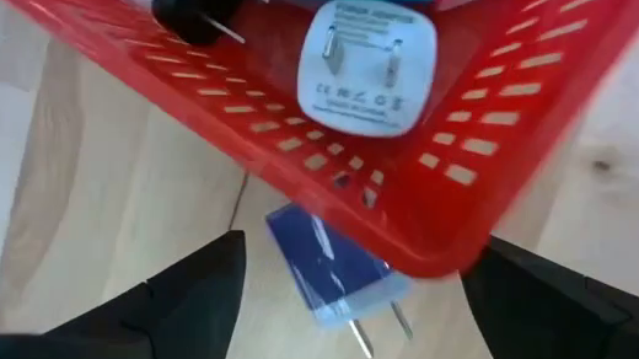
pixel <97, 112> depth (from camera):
15.1 cm
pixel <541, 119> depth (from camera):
7.6 cm
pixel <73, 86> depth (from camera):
15.1 cm
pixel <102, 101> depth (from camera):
15.0 cm
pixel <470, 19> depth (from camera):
12.6 cm
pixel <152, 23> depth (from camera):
12.9 cm
